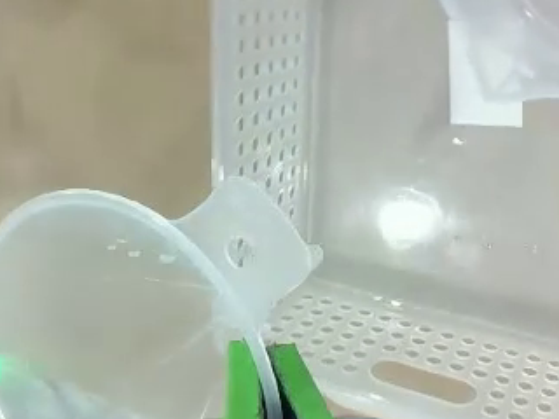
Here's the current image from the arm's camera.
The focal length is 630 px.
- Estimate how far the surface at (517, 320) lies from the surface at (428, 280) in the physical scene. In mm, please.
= 54
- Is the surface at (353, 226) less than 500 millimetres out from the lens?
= Yes.
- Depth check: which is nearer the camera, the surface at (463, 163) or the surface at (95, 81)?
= surface at (463, 163)
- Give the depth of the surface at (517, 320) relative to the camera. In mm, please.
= 322
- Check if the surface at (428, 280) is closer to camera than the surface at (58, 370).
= No.
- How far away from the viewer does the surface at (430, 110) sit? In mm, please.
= 311
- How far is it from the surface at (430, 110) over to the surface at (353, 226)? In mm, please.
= 80
